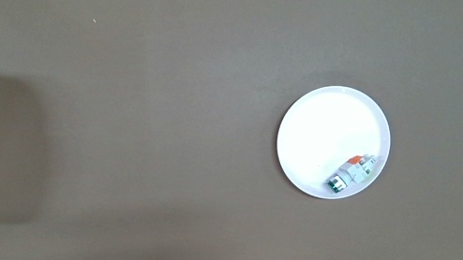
### Before I do anything, I need to know how wide the white plate seen at 334,124 is. Measure in mm. Leave out the unit.
184

### Checking: how far is the white plate seen at 334,124 from my camera right now (mm)? Leave out the unit.
601

